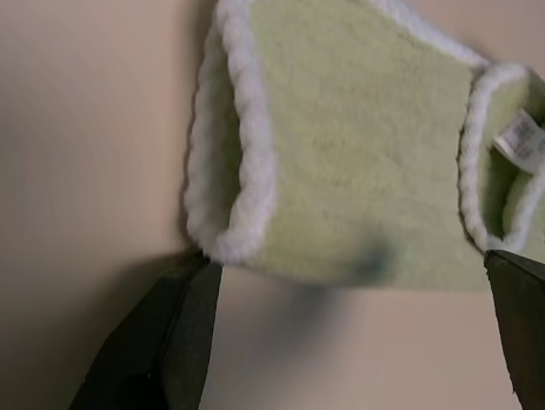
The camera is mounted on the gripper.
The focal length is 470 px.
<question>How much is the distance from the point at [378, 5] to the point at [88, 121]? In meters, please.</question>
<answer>0.12 meters</answer>
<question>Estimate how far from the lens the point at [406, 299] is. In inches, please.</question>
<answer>7 inches</answer>
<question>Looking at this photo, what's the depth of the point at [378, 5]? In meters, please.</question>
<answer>0.18 meters</answer>
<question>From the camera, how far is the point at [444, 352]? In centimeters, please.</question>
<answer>19 centimeters</answer>
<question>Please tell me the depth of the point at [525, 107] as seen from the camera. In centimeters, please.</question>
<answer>23 centimeters</answer>
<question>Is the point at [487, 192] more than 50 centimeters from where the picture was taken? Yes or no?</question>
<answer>no</answer>
